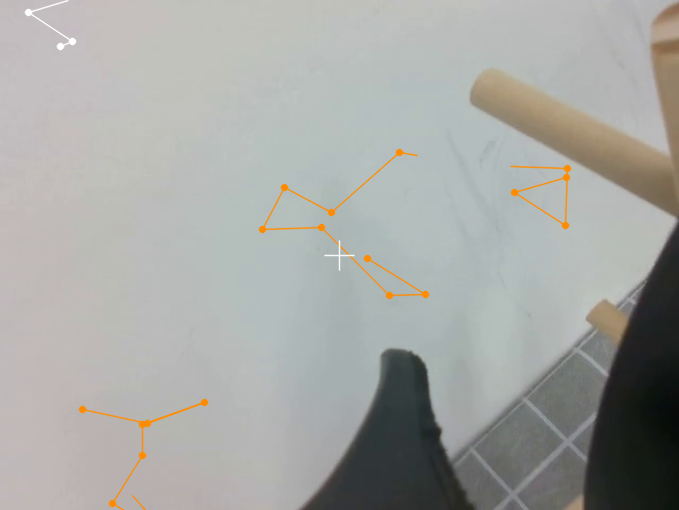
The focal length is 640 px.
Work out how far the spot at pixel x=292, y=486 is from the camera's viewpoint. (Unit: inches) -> It's roughly 15.8 inches from the lens.
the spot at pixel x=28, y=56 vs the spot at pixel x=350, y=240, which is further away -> The spot at pixel x=350, y=240 lies farther out.
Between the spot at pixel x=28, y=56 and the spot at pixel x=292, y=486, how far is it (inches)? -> I'd say 11.0 inches.
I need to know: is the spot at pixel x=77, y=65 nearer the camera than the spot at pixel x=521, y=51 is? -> Yes
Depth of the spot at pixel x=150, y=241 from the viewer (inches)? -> Close to 11.7 inches.
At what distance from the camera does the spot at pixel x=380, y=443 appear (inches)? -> Around 3.4 inches.
